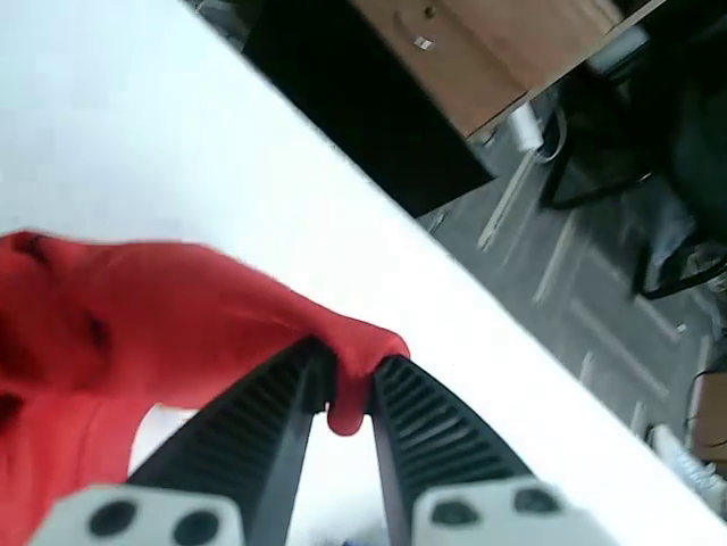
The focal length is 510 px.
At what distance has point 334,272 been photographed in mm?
316

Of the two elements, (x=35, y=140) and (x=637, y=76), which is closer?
(x=35, y=140)

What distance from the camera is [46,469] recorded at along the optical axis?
0.619 feet

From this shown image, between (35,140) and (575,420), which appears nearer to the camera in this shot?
(35,140)

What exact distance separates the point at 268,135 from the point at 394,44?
3.006 feet

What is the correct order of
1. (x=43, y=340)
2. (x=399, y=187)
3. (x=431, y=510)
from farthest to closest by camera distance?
(x=399, y=187)
(x=43, y=340)
(x=431, y=510)

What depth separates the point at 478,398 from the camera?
1.112ft

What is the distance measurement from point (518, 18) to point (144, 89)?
2.792ft

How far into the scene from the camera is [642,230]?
5.855 feet

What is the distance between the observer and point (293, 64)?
1.066 m

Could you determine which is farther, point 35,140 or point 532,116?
point 532,116

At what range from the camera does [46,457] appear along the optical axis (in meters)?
0.189

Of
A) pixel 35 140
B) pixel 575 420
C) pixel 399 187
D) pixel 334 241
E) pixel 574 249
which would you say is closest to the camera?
pixel 35 140

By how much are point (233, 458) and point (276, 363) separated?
0.033m

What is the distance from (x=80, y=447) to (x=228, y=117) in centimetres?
20.1

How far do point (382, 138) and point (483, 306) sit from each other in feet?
2.437

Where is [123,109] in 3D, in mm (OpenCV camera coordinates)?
(-138, -90, 283)

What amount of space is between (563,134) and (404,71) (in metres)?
1.001

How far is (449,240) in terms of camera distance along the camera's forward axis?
4.371ft

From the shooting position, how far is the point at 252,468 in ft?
0.289

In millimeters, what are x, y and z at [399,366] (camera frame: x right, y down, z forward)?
(6, 22, 122)

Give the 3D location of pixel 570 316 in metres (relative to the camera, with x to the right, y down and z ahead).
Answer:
(0.561, 0.124, 1.464)

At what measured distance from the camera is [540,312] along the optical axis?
1.410m
